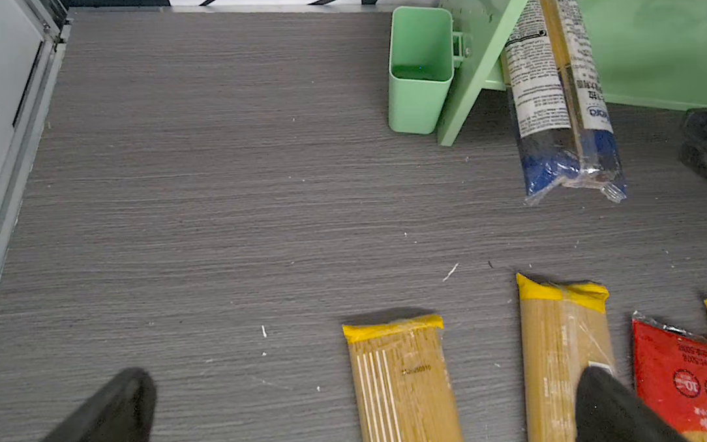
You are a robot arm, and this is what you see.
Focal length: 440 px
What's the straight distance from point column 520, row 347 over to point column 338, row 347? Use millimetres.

~171mm

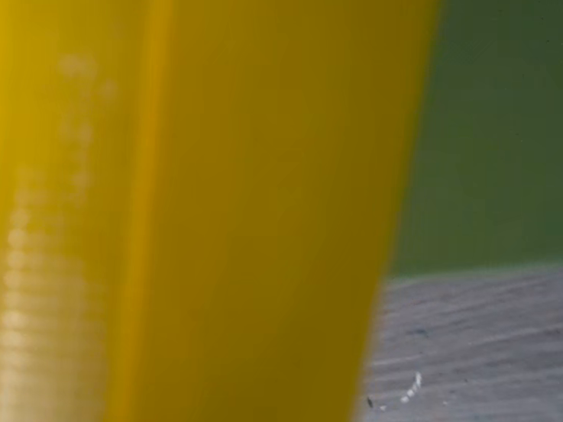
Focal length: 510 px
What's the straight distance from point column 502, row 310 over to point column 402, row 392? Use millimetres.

~42mm

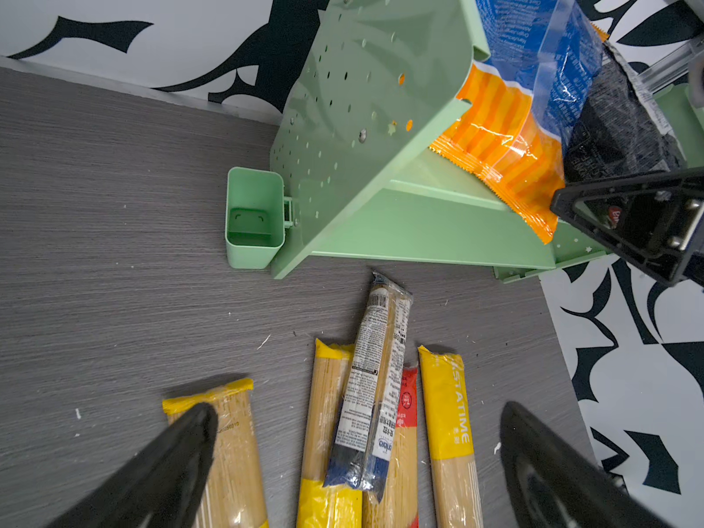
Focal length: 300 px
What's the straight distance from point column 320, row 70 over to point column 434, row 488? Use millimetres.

~537mm

